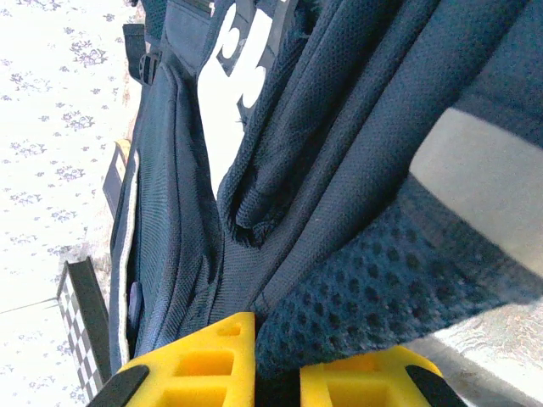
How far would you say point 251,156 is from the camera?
9.7cm

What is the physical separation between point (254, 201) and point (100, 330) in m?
0.652

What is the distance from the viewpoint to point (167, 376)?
0.061m

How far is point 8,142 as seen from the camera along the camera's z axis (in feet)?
1.608

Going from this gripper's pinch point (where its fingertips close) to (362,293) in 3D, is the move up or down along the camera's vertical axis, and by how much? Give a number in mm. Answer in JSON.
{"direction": "up", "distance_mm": 20}

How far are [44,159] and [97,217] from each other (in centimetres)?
13.8

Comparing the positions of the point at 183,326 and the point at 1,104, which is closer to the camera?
the point at 183,326

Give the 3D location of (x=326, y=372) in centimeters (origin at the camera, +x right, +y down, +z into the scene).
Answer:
(1.0, 3.1, 6.1)

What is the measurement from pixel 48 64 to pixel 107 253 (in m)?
0.325

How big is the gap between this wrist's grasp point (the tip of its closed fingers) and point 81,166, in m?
0.608

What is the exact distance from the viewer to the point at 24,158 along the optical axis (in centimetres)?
52.0

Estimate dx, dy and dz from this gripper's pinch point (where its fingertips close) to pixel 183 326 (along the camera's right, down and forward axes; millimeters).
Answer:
(-41, 19, 52)

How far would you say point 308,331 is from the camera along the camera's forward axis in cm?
6.2

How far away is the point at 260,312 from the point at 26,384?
35.76 inches

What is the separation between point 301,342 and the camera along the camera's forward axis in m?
0.063

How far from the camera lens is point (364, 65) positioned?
0.077m

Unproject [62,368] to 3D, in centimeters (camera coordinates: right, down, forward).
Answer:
(-49.5, 38.8, 77.0)

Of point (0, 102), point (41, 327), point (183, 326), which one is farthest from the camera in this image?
point (41, 327)

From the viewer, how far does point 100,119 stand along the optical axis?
0.532 metres

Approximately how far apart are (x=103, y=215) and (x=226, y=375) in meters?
0.620

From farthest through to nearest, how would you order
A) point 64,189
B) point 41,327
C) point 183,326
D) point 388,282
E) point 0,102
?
point 41,327 → point 64,189 → point 0,102 → point 183,326 → point 388,282

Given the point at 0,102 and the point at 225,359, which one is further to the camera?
the point at 0,102

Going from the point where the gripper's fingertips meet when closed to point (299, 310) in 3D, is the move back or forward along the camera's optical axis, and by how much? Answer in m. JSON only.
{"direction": "back", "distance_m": 0.028}

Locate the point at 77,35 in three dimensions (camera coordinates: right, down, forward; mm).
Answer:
(-253, -217, 423)

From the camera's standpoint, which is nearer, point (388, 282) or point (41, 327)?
point (388, 282)

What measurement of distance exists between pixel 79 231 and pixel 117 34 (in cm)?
44.3

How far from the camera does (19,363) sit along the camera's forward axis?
2.423ft
